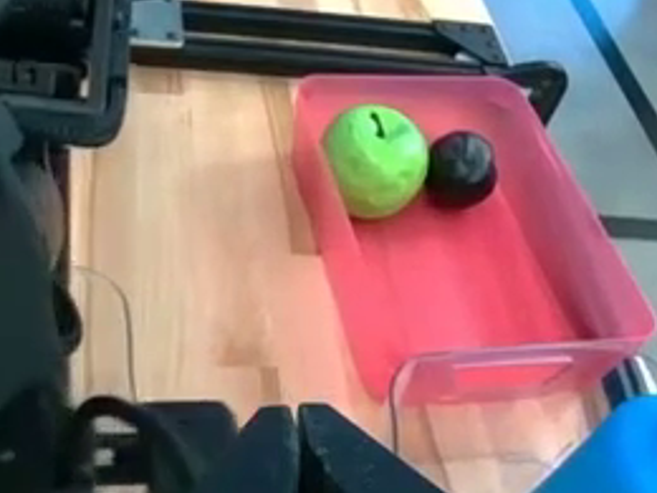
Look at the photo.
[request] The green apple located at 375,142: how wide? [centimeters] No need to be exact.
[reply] I'd say 7cm.
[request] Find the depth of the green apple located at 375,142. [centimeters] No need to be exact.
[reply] Estimated at 57cm.
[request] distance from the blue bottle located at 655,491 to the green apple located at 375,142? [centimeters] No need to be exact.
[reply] Around 30cm.
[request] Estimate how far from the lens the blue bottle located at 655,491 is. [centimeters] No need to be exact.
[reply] 36cm.
